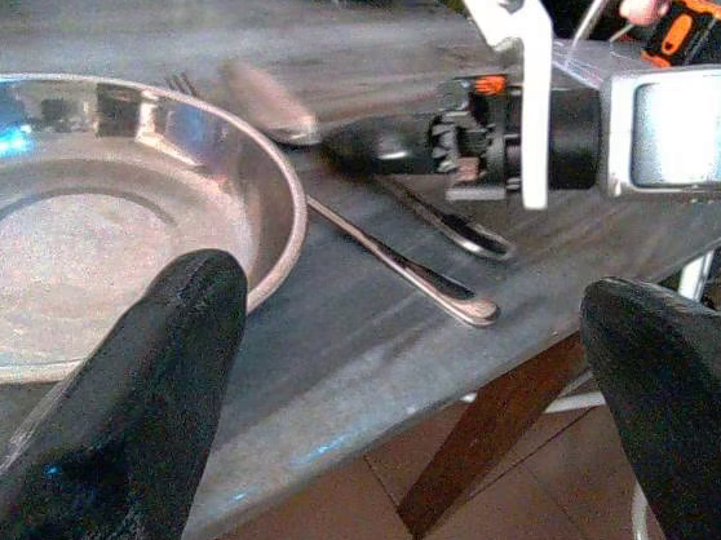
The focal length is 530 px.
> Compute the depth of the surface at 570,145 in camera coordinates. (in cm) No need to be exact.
22 centimeters
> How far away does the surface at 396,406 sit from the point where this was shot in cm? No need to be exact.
20 centimeters
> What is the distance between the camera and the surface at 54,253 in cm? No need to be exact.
20 centimeters
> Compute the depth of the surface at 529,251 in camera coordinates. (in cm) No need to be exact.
29 centimeters
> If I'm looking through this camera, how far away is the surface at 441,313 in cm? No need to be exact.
24 centimeters
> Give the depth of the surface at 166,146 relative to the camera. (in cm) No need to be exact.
25 centimeters
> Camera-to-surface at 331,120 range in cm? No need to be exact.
34 centimeters
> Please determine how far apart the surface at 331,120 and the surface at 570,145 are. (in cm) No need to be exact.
17 centimeters
